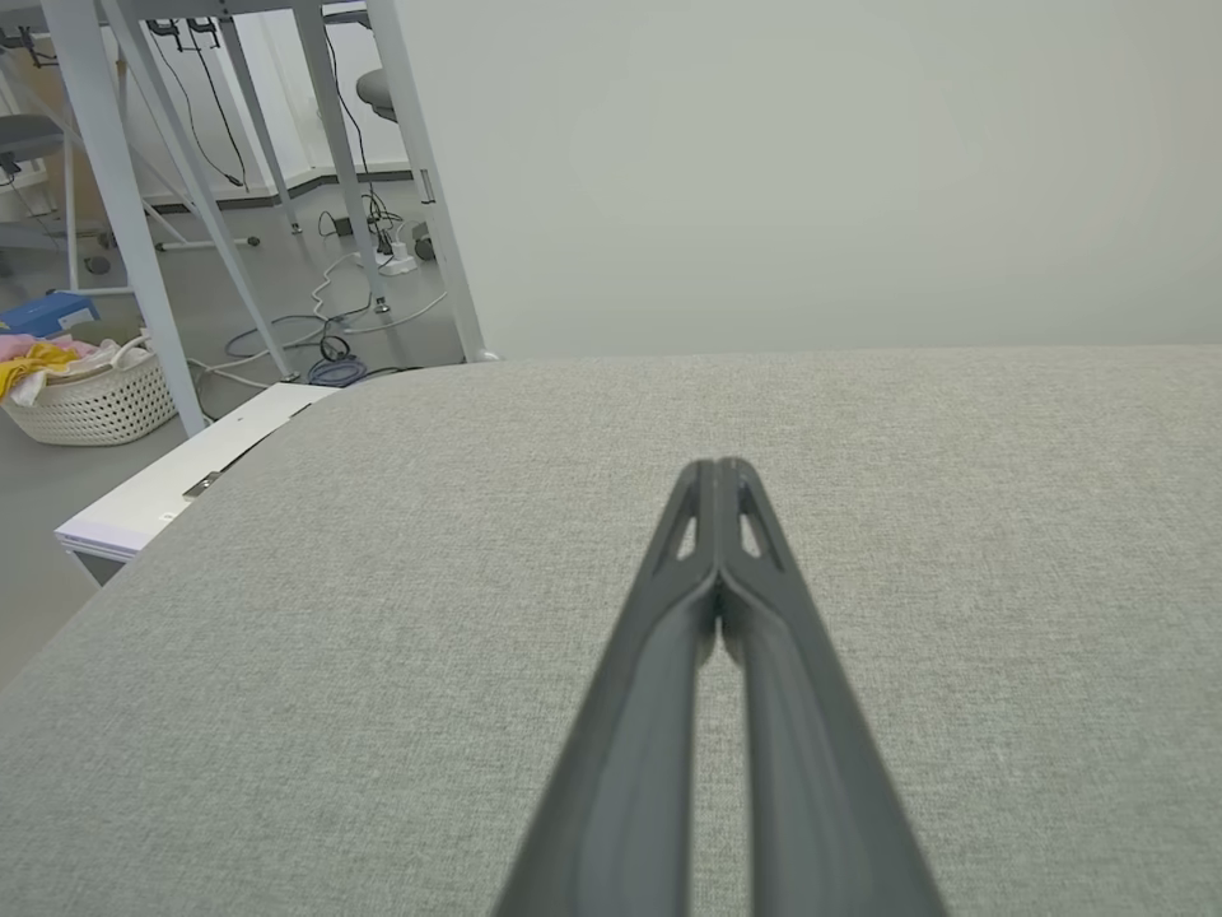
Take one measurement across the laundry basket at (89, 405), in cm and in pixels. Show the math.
Physical span ≈ 13.3 cm
Opposite edges: (78, 379), (107, 445)
Span in the image = √((107 - 78)² + (445 - 379)²) = 72 px
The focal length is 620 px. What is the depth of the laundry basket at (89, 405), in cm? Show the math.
Distance from the camera = focal length · physical span / span in the image = 620 · 13.3 / 72 = 114.5 cm
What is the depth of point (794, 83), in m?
0.564
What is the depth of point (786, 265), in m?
0.666
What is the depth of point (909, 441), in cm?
34.6
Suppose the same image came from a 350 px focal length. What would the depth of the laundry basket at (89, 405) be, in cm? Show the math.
Distance from the camera = focal length · physical span / span in the image = 350 · 13.3 / 72 = 64.7 cm
